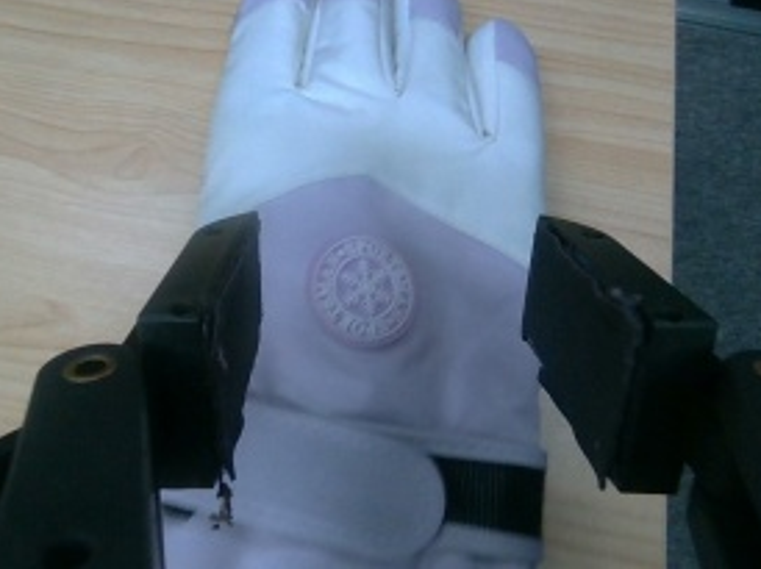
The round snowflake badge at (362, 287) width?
I'd say 27mm.

